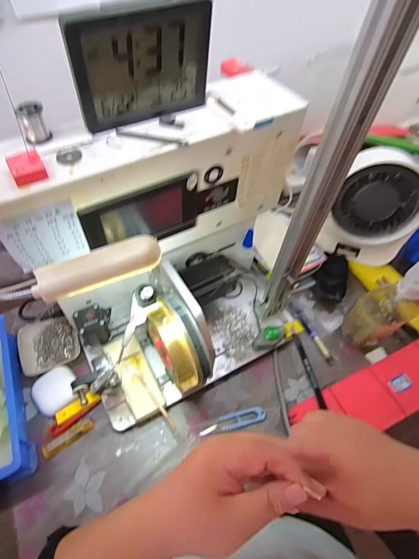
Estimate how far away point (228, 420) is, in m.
0.482
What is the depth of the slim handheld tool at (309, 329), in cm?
57.1
